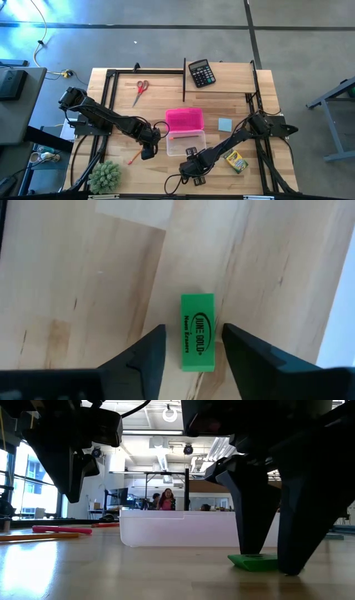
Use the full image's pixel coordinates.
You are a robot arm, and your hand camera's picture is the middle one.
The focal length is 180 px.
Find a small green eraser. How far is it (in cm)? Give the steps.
Pixel: (197, 332)
Edge pixels: (197, 294), (197, 371)
Size in pixels = 371 - 294 = 77 px
True size ≈ 4.2 cm
Distance = focal length × true size / size in pixels = 180 × 4.2 / 77 = 9.8 cm
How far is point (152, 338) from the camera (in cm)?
8.3
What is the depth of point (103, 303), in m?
0.102
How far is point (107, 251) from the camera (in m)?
0.098
